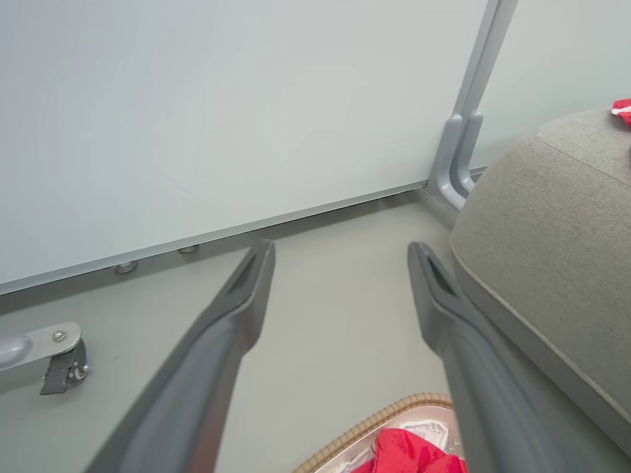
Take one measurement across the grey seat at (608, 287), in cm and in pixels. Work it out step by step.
Physical size ≈ 41.8 cm
Endpoints: (608, 113), (608, 435)
Size in pixels = 435 - 113 = 322 px
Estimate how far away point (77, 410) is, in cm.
41.1
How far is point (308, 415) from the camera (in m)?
0.439
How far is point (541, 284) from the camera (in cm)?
41.5
